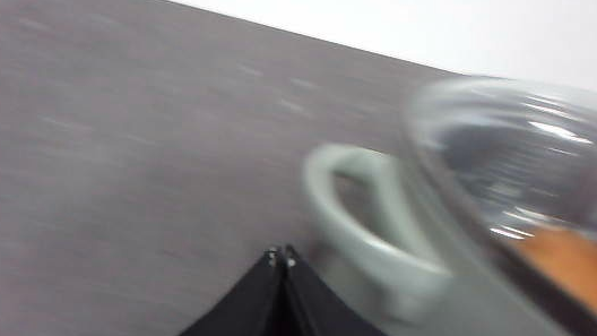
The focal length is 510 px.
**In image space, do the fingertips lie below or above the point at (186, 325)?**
The fingertips appear above the point at (186, 325) in the picture.

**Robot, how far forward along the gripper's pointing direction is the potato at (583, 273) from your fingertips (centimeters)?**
Roughly 13.1 centimeters ahead of the tips.

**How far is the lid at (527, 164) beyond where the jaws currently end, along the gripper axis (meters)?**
The lid at (527, 164): 0.153 meters.

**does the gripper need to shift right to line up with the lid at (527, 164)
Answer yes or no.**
Yes

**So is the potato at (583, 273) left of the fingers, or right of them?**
Easy: right.

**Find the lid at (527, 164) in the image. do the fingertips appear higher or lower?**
In the image, the fingertips appear lower than the lid at (527, 164).

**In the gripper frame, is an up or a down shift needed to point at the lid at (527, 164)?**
To aim directly at the lid at (527, 164), the end effector must shift, in its own frame, down.

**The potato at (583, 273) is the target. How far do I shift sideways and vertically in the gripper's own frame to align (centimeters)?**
It's 16.8 centimeters to the right and 8.8 centimeters down in the gripper's frame.

